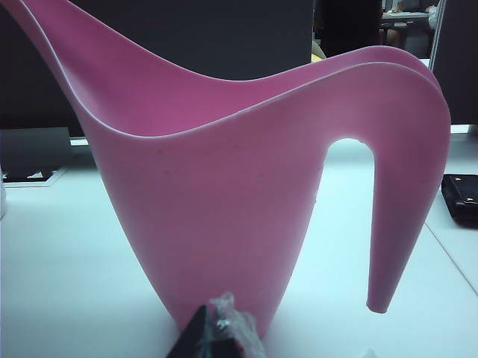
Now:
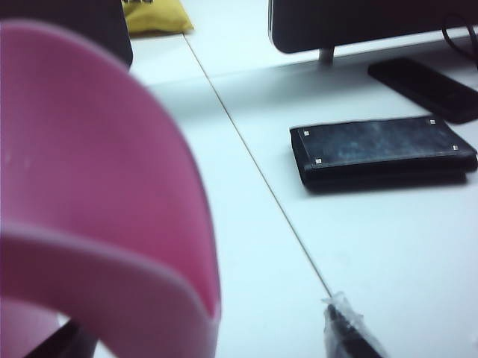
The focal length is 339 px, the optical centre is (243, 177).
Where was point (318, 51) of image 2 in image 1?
[467, 126]
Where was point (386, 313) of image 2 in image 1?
out of view
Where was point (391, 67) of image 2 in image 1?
out of view
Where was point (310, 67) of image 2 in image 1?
[461, 138]
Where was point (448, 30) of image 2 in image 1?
out of view
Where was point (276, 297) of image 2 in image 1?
[427, 287]
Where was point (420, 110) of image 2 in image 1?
out of view
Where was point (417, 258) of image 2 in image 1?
out of view
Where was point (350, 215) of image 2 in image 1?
out of view
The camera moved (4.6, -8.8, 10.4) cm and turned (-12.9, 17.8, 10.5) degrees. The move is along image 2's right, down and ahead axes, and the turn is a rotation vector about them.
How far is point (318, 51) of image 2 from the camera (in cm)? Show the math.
Match in image 1: (467, 126)
Lens distortion: small
Without the rotation = (467, 126) rotated by (12.9, -17.8, -10.5) degrees = (330, 27)
Disparity in y = 27 - 51 = -24 px
Pixels from centre = 27 - 177 = -150 px
Depth = (focal length * move down - pixels from centre * move ahead) / disparity = (339 * (-8.8) - (-150) * 10.4) / (-24) = (-2983.2 - (-1560)) / (-24) = -1423.2 / (-24) = 59.3 cm
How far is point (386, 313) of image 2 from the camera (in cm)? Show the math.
Match in image 1: out of view, so can't triangulate
Estimated depth ~ 24.2 cm
